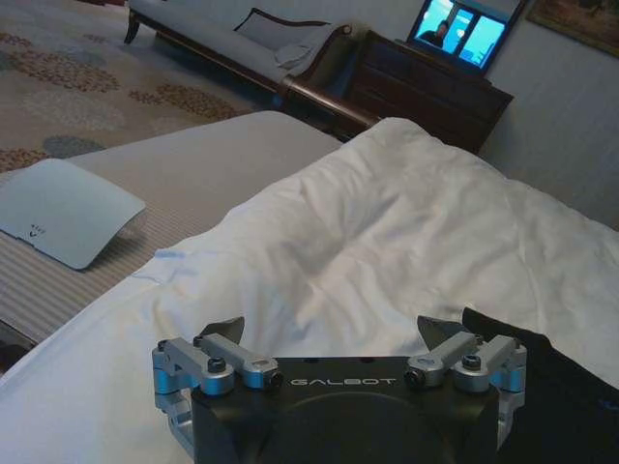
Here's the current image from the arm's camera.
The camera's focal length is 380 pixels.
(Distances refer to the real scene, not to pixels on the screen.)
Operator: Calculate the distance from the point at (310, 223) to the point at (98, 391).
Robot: roughly 0.33 m
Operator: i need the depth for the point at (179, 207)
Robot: roughly 0.78 m
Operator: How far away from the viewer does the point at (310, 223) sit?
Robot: roughly 0.52 m
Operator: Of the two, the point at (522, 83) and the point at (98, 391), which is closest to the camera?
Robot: the point at (98, 391)
